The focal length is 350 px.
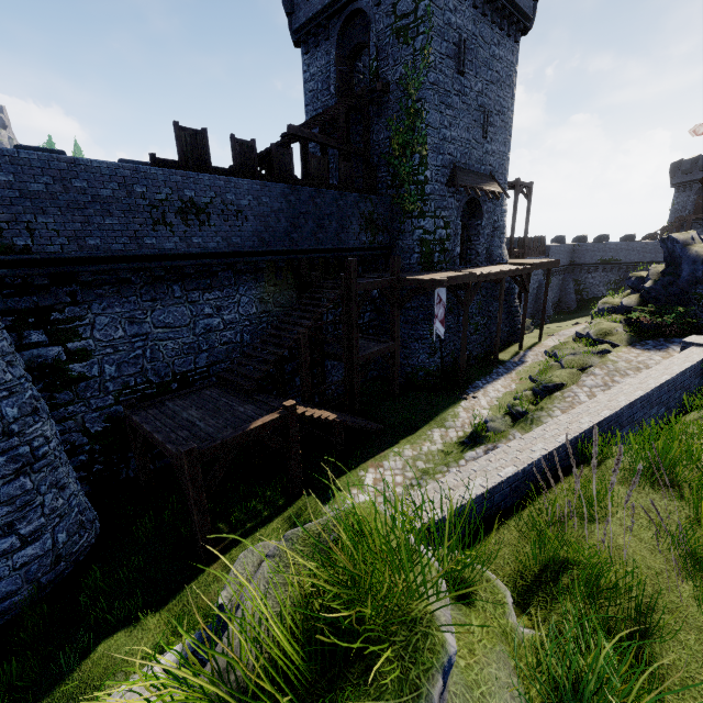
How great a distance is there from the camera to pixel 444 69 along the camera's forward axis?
17.5 m

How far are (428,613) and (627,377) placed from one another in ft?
53.0

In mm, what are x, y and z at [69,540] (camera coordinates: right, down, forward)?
(-7001, 4708, 8734)

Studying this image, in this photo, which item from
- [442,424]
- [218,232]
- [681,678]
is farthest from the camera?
[442,424]

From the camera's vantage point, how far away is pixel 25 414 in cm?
791

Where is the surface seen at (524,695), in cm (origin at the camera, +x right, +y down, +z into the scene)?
(110, 219, 224)

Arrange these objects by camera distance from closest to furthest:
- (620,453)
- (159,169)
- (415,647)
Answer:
(415,647) → (620,453) → (159,169)

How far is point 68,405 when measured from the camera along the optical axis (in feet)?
34.8

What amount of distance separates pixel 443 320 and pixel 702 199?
177ft

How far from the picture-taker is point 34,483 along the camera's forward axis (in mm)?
8070

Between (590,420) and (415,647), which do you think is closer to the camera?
(415,647)

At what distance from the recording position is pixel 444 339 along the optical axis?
67.1 feet

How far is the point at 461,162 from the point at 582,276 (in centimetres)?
3645

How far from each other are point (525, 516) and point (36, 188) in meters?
12.9

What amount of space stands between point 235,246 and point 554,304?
4529 cm

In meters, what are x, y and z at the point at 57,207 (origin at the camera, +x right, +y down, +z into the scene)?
(-7.77, -3.82, 9.30)

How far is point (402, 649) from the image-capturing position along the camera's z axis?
195cm

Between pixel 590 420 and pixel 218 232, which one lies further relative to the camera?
pixel 218 232

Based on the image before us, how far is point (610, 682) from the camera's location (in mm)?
2189

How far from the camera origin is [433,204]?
62.2ft

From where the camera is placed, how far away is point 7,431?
758 cm

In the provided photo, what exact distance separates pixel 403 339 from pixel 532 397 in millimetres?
7117

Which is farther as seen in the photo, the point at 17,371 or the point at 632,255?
the point at 632,255
